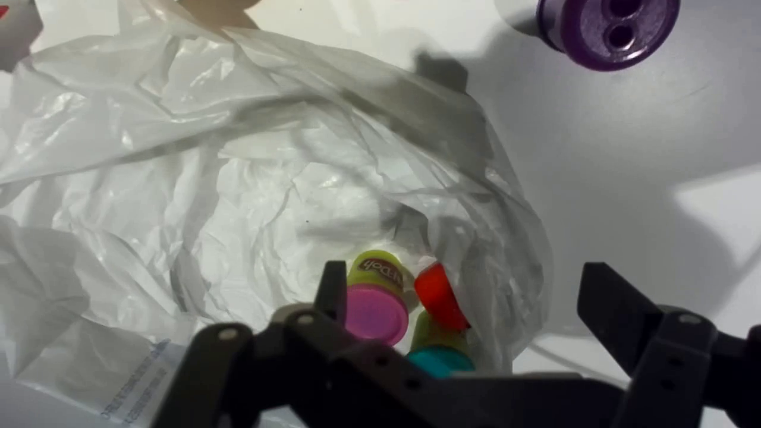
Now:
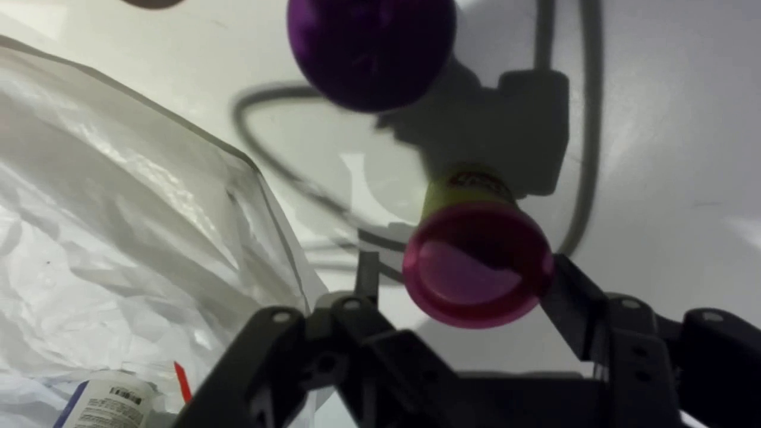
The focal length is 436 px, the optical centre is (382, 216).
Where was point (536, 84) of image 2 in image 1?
out of view
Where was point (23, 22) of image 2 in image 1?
[311, 26]
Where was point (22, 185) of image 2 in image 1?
[369, 123]
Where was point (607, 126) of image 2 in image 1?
out of view
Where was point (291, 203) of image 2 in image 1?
[509, 134]
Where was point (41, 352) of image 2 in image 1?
[295, 302]
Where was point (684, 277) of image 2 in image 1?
out of view
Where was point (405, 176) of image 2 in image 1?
[608, 90]
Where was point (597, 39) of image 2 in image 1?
out of view
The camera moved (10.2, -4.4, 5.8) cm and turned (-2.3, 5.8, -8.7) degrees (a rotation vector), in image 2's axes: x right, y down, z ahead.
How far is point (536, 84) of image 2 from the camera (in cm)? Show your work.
Match in image 1: out of view, so can't triangulate
Depth by eye ≈ 17.0 cm
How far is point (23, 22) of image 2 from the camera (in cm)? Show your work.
Match in image 1: (311, 26)
Lens distortion: small
With the camera's turn undone = (311, 26) rotated by (2.3, -5.8, 8.7) degrees = (296, -11)
Shift in x = 296 - 23 = 273 px
Pixels from centre = 296 - 382 = -86 px
Depth = (focal length * move right - pixels from centre * move ahead) / shift = (436 * 10.2 - (-86) * 5.8) / 273 = (4447.2 - (-498.8)) / 273 = 4946 / 273 = 18.1 cm
